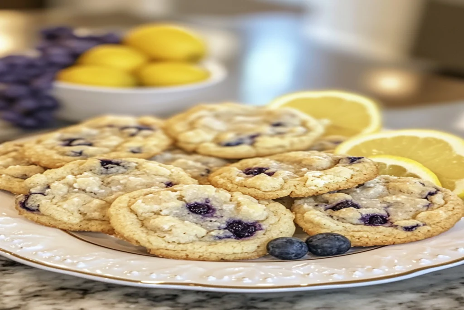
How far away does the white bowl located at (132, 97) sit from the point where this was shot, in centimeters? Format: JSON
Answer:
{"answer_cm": 72.8}
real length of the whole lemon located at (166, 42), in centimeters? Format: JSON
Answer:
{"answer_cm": 7.6}
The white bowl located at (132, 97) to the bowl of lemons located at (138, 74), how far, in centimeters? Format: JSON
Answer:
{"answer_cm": 4.9}
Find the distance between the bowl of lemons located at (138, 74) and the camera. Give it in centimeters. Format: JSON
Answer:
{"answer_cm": 77.0}
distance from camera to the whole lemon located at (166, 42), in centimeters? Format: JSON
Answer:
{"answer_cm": 80.3}
